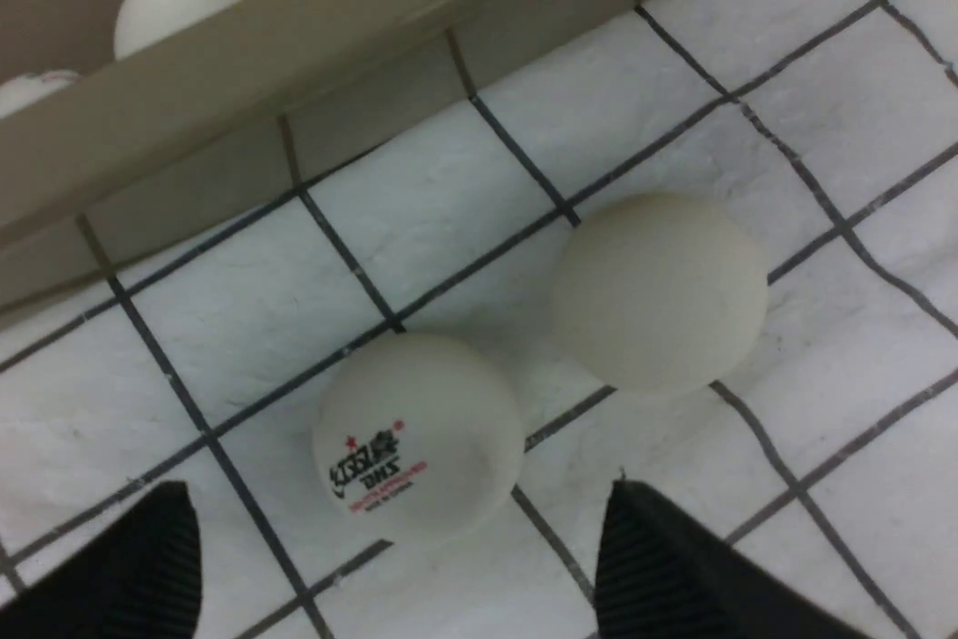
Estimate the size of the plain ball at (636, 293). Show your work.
Physical size ≈ 4.0 cm
Endpoints: (554, 293), (767, 293)
Size in pixels = 767 - 554 = 213 px
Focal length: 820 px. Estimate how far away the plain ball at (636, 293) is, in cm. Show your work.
Distance = focal length × physical size / size in pixels = 820 × 4.0 / 213 = 15.4 cm
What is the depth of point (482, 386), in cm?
14.5
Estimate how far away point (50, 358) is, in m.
0.18
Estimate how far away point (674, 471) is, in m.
0.17
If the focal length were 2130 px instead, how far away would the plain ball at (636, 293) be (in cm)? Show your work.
Distance = focal length × physical size / size in pixels = 2130 × 4.0 / 213 = 40.0 cm
